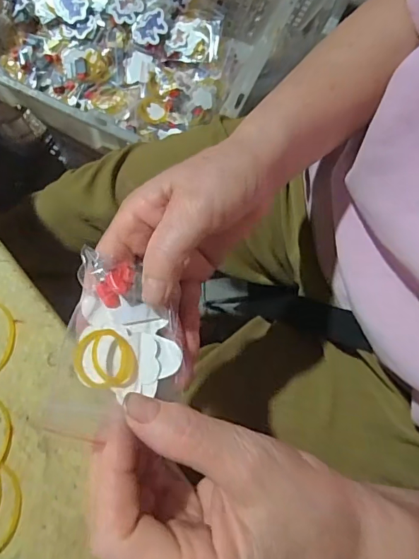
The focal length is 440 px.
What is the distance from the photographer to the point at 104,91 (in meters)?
0.675

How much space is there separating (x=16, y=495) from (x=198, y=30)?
0.693 m

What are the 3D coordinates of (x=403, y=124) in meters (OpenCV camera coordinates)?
(0.122, -0.102, 0.285)

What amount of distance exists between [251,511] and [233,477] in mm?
14

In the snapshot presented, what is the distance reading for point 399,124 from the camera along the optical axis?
288mm

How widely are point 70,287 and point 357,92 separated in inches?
17.83

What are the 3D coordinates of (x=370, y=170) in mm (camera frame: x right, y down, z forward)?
(111, -81, 319)

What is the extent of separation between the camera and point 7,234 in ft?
1.933

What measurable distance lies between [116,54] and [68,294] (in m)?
0.402

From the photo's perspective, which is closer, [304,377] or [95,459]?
[95,459]

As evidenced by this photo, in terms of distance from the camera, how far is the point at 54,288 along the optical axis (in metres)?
0.597

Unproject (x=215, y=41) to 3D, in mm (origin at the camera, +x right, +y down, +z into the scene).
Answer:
(11, -408, 686)

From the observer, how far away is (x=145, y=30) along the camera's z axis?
661mm

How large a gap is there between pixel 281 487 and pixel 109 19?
0.709m

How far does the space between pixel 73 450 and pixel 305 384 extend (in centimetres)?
21.4

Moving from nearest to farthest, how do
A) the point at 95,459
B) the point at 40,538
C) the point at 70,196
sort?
the point at 95,459 → the point at 40,538 → the point at 70,196

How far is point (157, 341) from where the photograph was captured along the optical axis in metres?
0.242

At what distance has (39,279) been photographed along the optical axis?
1.946 ft

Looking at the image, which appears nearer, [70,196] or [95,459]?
[95,459]

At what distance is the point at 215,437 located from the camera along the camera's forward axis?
211 millimetres

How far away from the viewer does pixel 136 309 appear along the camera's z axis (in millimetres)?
247

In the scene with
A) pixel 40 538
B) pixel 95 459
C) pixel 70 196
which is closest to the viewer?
pixel 95 459
